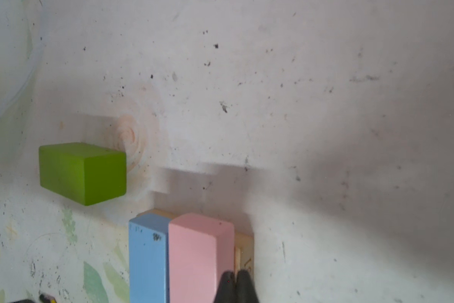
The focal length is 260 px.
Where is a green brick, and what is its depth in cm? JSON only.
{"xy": [82, 170], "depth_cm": 15.8}
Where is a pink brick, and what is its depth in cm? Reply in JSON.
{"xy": [200, 235], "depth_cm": 11.3}
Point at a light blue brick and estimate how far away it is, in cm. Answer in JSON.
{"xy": [148, 226], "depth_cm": 13.3}
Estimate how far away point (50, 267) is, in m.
0.26
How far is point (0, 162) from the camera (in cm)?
30.9
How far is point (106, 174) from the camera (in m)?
0.17
